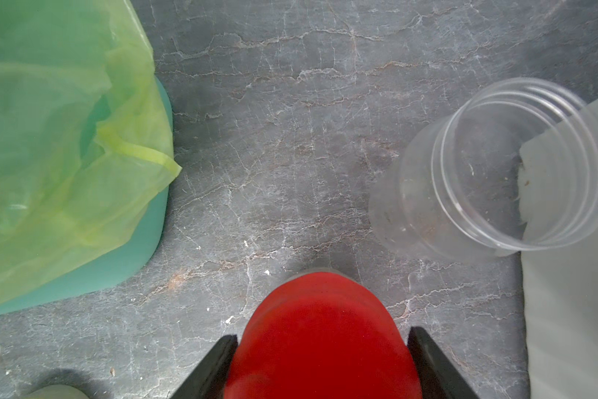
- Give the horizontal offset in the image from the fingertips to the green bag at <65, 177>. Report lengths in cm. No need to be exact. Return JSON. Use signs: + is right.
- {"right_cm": -10}
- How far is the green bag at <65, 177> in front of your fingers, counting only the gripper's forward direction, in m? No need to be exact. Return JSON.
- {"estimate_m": 0.03}
